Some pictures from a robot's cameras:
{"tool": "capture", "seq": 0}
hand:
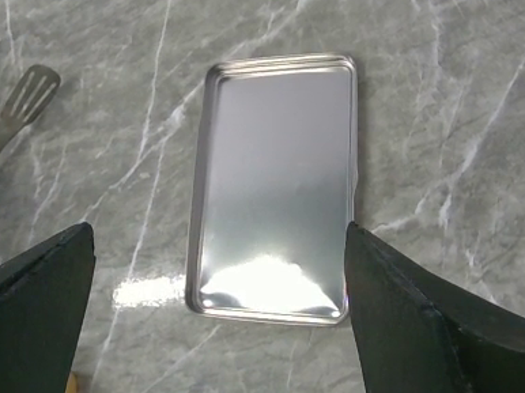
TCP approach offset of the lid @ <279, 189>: 16.0 centimetres
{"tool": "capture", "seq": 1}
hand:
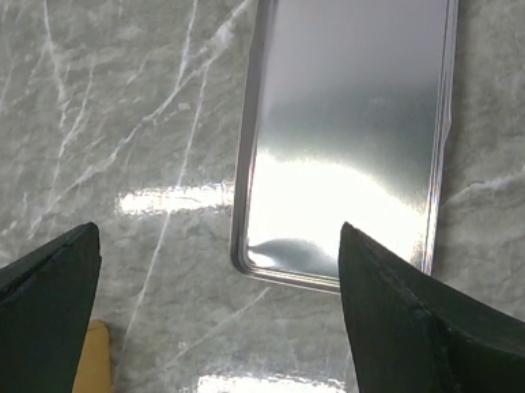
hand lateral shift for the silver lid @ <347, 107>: 7.1 centimetres to the right
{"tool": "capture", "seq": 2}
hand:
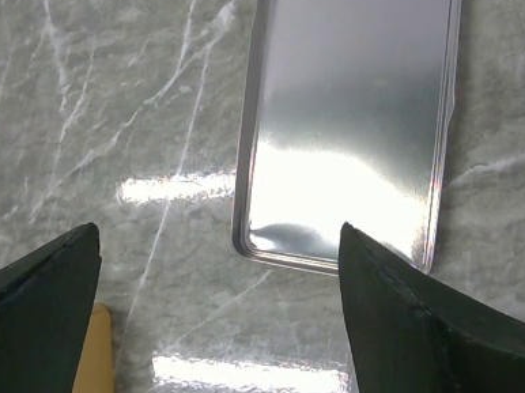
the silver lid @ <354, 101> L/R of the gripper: right
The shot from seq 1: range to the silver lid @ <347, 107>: 32.0 centimetres
